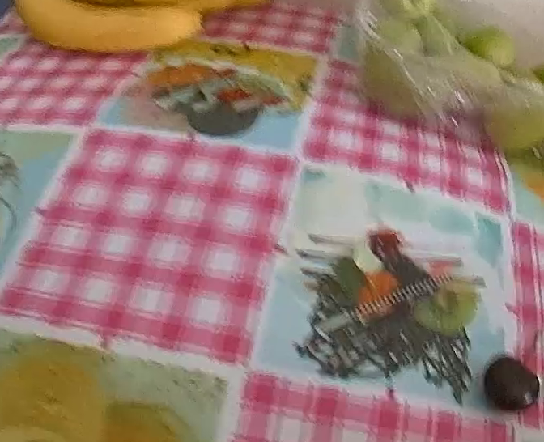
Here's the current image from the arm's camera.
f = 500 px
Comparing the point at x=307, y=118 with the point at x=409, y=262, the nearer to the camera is the point at x=409, y=262.
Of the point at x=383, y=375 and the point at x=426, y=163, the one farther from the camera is the point at x=426, y=163.
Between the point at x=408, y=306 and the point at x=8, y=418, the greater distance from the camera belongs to the point at x=408, y=306.
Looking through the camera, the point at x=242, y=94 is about 32 cm away.
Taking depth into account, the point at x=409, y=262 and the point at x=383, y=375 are 6 cm apart.
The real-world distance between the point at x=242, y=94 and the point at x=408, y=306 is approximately 17 cm.
